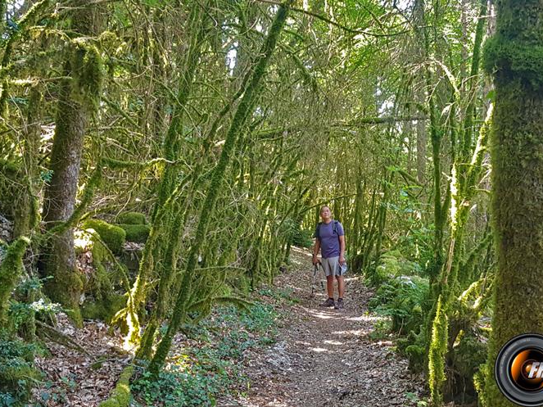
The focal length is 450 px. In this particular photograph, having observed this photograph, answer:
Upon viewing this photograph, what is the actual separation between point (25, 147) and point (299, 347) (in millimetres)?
5509

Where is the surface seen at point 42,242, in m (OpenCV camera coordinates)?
(-2.91, 0.50, 5.67)

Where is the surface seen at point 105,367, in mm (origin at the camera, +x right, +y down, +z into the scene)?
(-1932, 1903, 5197)

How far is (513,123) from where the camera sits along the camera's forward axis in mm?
2851

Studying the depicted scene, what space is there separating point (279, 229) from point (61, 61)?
1086 cm

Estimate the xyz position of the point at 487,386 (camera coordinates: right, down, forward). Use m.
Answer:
(1.43, 1.22, 3.01)

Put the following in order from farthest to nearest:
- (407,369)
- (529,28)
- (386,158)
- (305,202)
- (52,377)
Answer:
(305,202) → (386,158) → (407,369) → (52,377) → (529,28)

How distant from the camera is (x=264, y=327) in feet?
28.7

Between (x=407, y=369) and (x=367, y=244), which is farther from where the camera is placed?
(x=367, y=244)

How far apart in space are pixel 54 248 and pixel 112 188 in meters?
2.00

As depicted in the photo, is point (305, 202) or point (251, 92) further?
point (305, 202)

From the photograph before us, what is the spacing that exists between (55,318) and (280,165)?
725 centimetres

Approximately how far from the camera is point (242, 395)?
5693 millimetres

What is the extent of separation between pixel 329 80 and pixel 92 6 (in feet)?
11.9

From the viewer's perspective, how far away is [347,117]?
31.7 ft

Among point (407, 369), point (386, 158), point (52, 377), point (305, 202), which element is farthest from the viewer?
point (305, 202)

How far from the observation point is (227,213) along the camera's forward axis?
311 inches

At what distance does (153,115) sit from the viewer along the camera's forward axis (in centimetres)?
687

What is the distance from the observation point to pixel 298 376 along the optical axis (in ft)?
21.9

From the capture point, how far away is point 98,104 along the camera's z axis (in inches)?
167

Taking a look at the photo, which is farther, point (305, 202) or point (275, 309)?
point (305, 202)

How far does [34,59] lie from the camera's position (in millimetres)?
4003

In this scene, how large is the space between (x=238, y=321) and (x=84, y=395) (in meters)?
4.33
